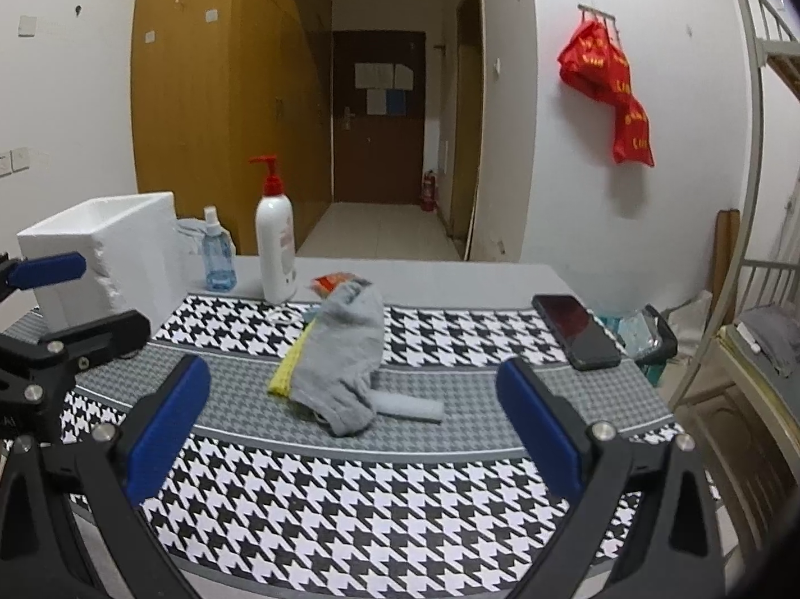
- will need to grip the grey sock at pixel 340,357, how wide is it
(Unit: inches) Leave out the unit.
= 2.9
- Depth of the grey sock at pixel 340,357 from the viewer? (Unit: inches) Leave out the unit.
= 12.3
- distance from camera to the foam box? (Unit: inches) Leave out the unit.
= 13.0
